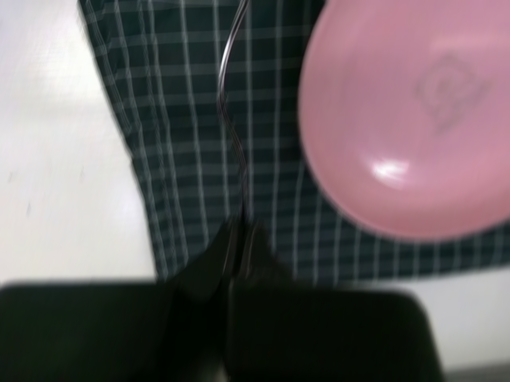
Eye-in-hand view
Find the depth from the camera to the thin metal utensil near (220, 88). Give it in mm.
182 mm
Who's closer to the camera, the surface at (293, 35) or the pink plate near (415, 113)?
The surface at (293, 35)
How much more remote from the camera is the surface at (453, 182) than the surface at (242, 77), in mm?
43 mm
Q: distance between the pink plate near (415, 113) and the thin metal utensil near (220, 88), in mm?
127 mm
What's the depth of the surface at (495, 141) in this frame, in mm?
216 mm
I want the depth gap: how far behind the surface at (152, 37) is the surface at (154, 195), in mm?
44 mm
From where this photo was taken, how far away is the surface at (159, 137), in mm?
197 mm
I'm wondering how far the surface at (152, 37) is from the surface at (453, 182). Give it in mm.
223 mm
